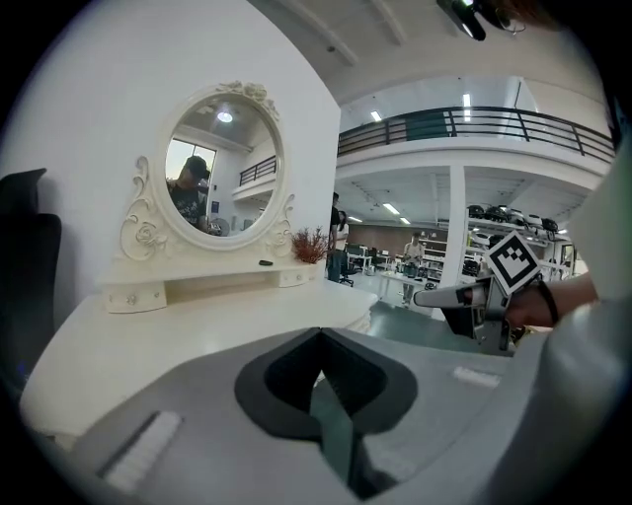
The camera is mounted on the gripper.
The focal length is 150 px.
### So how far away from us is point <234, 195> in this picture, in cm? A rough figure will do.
52 cm.

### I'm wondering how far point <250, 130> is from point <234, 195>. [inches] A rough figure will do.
12 in.

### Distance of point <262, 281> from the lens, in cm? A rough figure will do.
62 cm.

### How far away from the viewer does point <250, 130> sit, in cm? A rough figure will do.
50 cm.

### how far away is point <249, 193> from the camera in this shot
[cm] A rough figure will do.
57 cm.

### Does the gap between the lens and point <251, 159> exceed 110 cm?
No.

